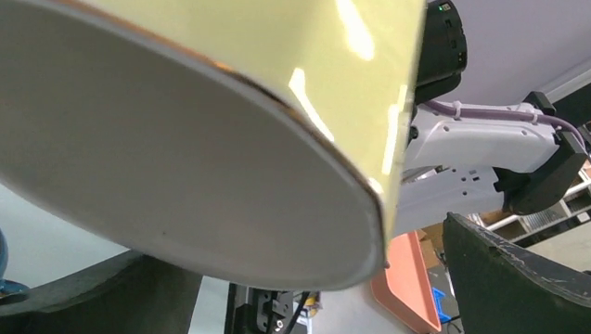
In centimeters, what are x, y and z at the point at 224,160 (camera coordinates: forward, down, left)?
(5.3, -0.1, 0.9)

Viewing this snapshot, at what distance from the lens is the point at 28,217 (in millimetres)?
378

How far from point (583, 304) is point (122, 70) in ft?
0.254

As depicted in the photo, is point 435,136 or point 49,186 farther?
point 435,136

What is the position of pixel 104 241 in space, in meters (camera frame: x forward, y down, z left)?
(0.421, 0.076, 0.193)

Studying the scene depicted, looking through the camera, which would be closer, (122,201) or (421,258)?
(122,201)

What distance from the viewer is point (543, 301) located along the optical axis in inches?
2.93

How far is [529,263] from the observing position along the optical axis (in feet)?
0.294

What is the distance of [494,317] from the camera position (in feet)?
0.321

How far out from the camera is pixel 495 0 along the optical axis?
2.082ft

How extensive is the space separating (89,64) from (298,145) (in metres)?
0.025

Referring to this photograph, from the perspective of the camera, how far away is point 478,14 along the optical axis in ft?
2.138

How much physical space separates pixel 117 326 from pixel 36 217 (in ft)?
1.168

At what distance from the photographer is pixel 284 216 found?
5.9 centimetres

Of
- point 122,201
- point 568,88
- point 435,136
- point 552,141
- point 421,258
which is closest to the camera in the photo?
point 122,201

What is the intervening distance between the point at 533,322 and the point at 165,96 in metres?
0.082

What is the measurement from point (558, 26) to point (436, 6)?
55.6 centimetres

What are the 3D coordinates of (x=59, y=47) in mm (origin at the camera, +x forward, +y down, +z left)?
(45, -13, 25)

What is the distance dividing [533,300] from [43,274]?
0.396 metres

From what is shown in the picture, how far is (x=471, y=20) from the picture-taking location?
66.1 cm

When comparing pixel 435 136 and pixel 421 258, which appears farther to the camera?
pixel 421 258

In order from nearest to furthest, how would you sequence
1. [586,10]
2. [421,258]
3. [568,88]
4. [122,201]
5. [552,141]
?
1. [122,201]
2. [552,141]
3. [586,10]
4. [568,88]
5. [421,258]

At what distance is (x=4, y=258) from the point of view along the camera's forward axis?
293 millimetres
